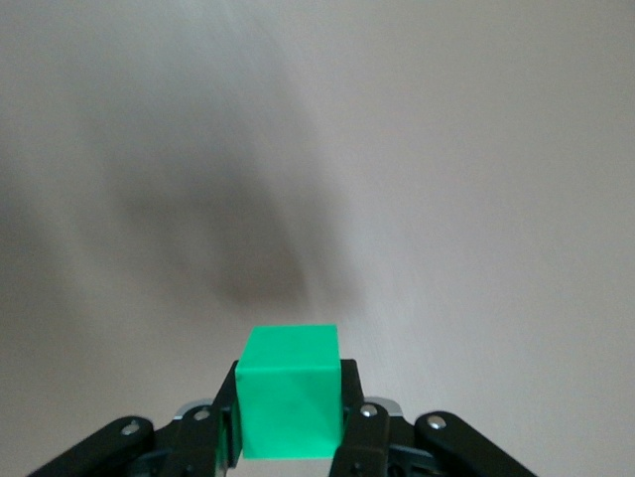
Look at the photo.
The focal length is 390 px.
**Between the surface at (237, 416) and the surface at (453, 379), how far is it? I need it in cm. Number only.**
15.0

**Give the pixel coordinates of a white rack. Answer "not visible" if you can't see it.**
not visible

**I'd like the distance from the camera to the surface at (71, 67). I need it in cm. Number only.**
21.8

